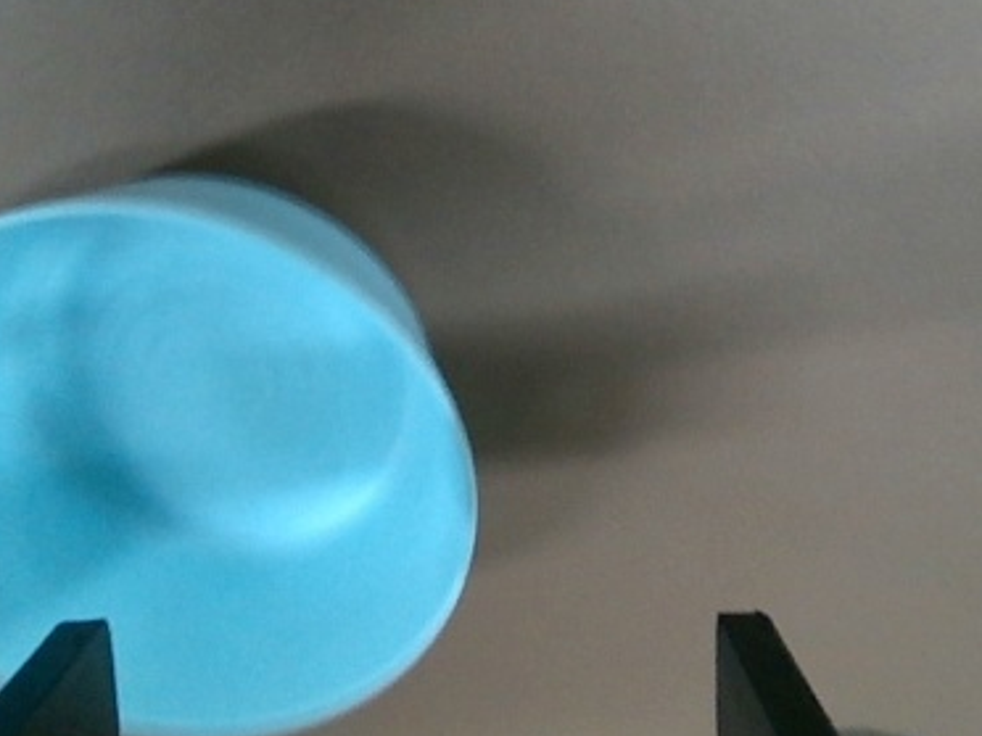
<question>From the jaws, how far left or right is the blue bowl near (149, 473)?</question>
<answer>2.6 in left</answer>
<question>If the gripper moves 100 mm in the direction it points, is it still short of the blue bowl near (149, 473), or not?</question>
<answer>no</answer>
